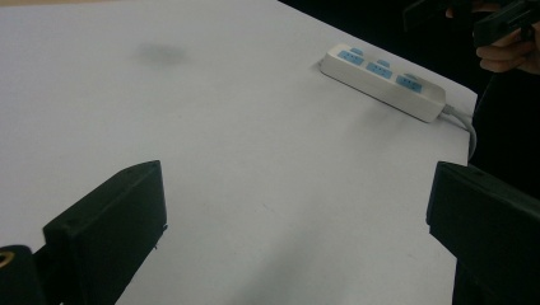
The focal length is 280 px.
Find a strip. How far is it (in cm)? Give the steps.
Position in the image: (382, 79)
Endpoints: (326, 54), (442, 109)
Span in pixels = √((442 - 326)² + (109 - 54)²) = 128 px
Physical span ≈ 16.2 cm
Depth = focal length × physical span / span in pixels = 280 × 16.2 / 128 = 35.4 cm
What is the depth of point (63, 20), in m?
0.31
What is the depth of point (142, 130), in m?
0.22
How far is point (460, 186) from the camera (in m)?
0.07
